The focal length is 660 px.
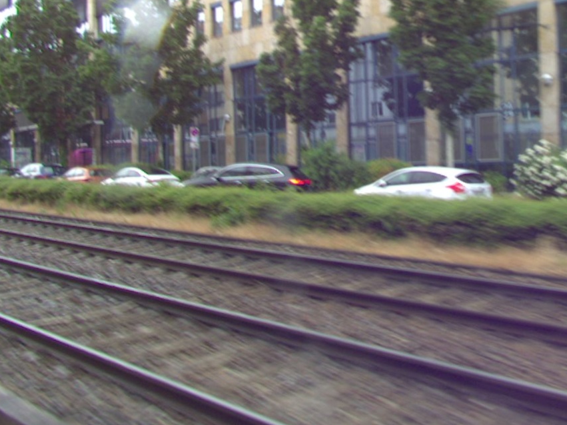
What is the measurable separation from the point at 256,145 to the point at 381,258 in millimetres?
23137

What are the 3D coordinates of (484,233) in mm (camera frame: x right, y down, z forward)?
(2963, 315, 9567)

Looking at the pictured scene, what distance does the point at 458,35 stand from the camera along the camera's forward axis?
1921cm

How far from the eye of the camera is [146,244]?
14311 mm

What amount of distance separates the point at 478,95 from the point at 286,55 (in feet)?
30.8

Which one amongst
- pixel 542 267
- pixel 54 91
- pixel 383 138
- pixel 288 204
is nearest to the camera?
pixel 542 267

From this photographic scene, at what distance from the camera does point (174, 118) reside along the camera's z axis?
3818cm

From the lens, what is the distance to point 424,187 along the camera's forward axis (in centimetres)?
1716

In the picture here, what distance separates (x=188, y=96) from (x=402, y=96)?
1073cm

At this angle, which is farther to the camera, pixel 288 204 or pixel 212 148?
pixel 212 148

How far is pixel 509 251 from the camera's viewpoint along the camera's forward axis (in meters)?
9.25

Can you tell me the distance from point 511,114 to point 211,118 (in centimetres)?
1806

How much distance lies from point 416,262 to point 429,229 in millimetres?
777

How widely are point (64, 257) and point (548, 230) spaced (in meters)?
8.94

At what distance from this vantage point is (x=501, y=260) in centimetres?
897

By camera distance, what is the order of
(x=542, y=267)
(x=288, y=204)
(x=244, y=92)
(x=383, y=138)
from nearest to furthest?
1. (x=542, y=267)
2. (x=288, y=204)
3. (x=383, y=138)
4. (x=244, y=92)

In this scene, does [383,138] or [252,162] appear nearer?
[383,138]

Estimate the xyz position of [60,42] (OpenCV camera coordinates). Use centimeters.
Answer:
(-1253, -953, 4005)

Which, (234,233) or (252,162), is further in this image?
(252,162)

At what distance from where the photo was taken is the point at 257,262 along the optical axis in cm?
1147

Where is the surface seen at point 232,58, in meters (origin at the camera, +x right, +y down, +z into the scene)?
(-2.49, -7.51, 33.82)

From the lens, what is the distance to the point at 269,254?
1218cm

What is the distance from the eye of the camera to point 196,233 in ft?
47.9
